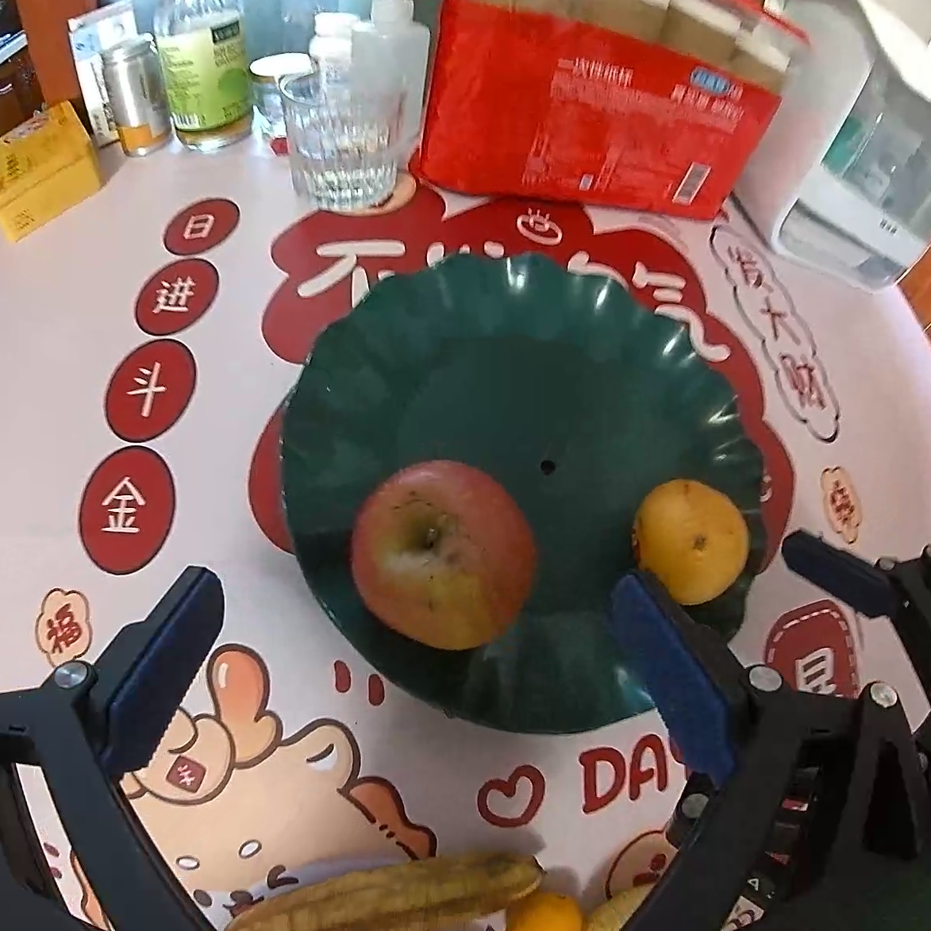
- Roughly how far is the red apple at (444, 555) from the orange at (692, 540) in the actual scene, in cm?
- 10 cm
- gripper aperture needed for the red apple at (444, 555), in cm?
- 6 cm
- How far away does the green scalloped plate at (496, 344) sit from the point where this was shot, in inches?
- 10 in
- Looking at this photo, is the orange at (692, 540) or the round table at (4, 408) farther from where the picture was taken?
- The round table
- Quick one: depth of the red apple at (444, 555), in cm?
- 15 cm
